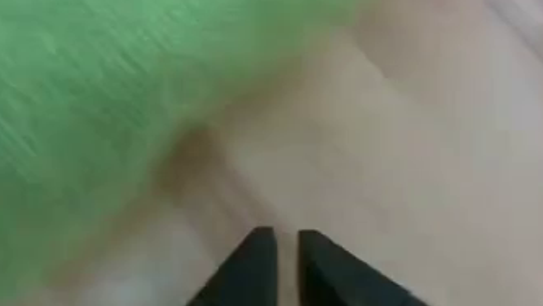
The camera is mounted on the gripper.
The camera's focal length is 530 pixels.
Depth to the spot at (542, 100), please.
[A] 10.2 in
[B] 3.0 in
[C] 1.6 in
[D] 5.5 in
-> D
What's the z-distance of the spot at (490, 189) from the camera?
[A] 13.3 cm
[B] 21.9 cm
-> A
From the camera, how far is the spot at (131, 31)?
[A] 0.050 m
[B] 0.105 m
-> B
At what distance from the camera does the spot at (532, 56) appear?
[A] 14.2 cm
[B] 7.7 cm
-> A
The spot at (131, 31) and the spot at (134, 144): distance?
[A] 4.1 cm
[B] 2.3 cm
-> B
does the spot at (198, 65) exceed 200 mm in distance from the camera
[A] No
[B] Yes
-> A
